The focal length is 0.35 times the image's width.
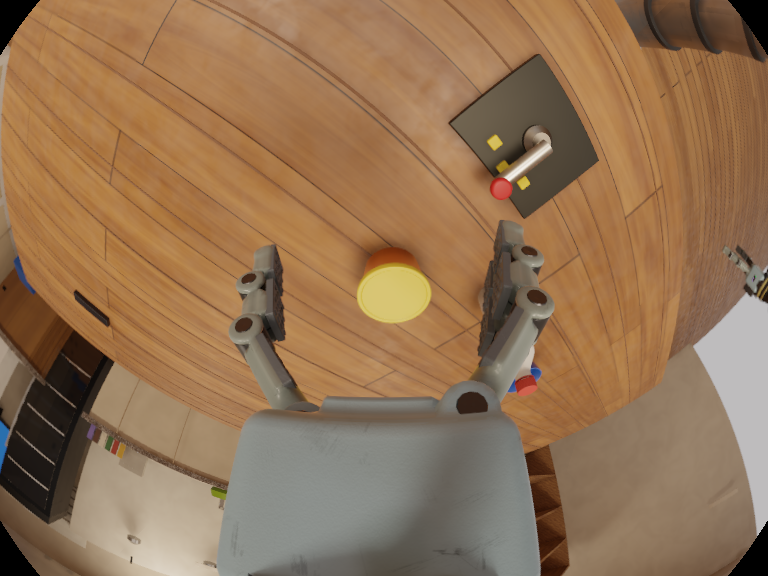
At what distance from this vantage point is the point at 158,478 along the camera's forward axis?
2130mm

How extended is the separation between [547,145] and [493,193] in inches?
3.70

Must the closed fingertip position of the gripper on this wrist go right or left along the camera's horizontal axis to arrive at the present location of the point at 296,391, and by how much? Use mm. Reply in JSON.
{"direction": "left", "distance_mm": 29}

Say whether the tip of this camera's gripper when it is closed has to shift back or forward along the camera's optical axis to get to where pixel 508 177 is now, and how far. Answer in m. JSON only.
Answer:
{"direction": "forward", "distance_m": 0.133}

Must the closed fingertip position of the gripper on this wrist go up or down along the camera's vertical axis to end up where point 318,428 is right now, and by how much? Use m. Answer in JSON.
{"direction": "down", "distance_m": 0.048}

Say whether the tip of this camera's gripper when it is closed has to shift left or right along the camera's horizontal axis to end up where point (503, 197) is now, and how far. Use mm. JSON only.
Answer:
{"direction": "right", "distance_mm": 141}

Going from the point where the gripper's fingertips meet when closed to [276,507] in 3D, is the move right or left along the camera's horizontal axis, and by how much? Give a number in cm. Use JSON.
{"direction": "left", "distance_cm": 2.1}

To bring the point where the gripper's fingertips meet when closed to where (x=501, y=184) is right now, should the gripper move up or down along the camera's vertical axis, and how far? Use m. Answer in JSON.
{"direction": "up", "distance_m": 0.101}

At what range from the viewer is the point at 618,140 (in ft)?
0.849

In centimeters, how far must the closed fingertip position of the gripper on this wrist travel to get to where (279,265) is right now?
5.8

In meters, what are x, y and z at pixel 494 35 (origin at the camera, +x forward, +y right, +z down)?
(0.200, 0.130, -0.298)

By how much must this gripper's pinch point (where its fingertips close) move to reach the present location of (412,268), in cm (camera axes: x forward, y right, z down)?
(20.7, 3.7, -0.7)

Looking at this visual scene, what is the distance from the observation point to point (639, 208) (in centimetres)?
32.6

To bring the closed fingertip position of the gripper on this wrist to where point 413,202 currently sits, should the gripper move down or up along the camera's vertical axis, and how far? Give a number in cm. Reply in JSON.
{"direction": "up", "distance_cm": 9.9}

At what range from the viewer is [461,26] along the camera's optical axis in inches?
7.79

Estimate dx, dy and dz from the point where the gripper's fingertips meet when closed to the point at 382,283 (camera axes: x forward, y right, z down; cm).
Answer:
(22.0, -0.2, 1.2)

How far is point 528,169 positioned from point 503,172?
0.032 meters

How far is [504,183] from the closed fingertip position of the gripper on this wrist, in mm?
216

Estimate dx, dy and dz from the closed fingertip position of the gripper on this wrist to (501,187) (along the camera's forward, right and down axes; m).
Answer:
(0.134, 0.136, -0.098)

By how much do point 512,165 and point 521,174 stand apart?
0.050 feet
